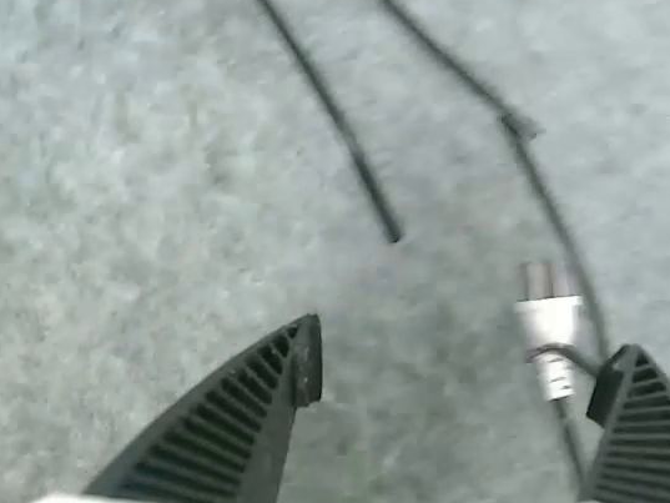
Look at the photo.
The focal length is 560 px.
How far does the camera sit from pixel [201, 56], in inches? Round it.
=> 8 in.
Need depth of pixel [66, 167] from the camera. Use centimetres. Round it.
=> 18 cm.
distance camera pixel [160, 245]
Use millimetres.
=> 181 mm.
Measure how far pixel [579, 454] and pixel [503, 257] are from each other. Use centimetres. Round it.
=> 8 cm.
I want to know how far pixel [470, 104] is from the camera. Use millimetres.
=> 239 mm.
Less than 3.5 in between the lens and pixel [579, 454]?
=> No.
